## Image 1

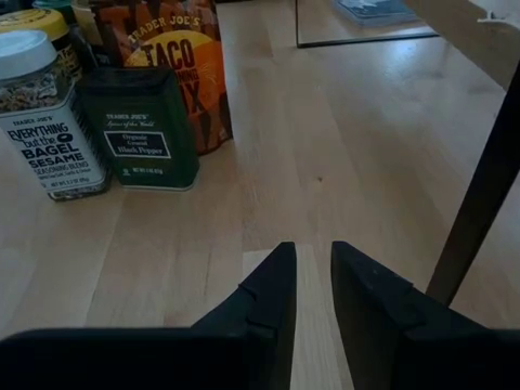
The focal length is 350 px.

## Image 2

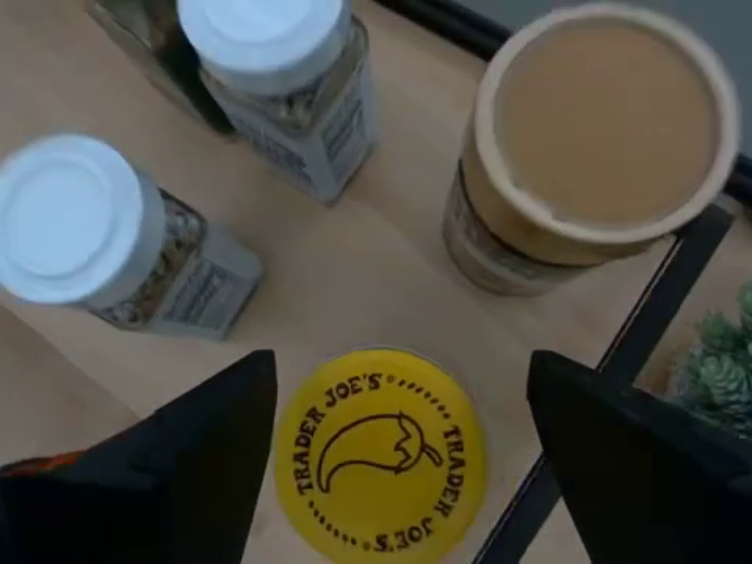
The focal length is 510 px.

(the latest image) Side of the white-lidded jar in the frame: left.
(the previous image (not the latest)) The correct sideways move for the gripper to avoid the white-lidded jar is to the right.
